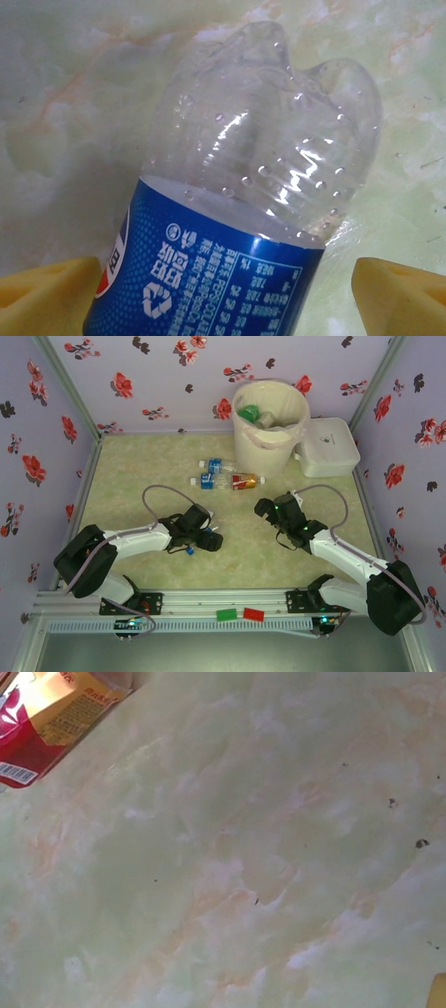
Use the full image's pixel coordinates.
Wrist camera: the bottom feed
If I wanted my jaws lined up with the red-and-gold bottle at pixel (38, 690), how far would I slide sideways?
=> Left 7.5 centimeters.
How far is the red-and-gold bottle at pixel (38, 690) from where the picture was taken?
=> 20.7 centimeters.
